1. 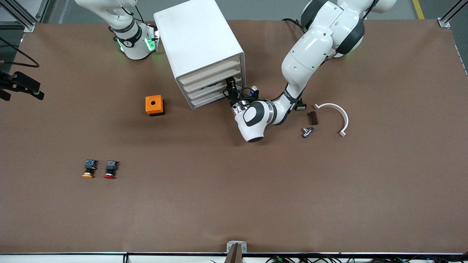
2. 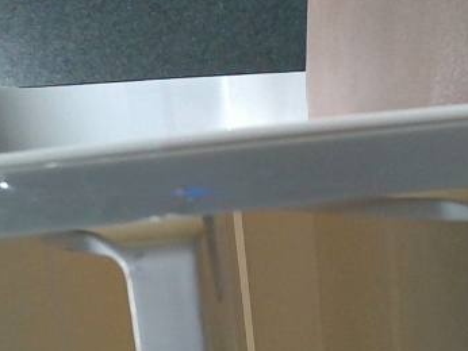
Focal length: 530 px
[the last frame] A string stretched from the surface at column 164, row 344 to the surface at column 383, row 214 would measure 0.05 m.
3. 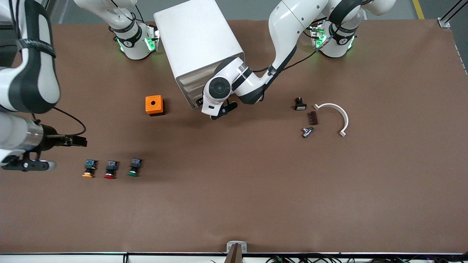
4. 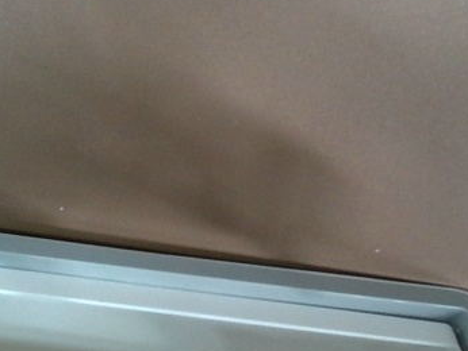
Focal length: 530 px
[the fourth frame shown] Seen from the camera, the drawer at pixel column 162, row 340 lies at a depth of 0.20 m.
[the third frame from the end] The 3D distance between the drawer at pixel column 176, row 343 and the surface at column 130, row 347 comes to 0.11 m.
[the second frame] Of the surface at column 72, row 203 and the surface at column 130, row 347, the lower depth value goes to the surface at column 72, row 203.
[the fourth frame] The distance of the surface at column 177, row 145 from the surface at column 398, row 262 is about 0.10 m.
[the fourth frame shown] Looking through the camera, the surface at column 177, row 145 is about 0.19 m away.
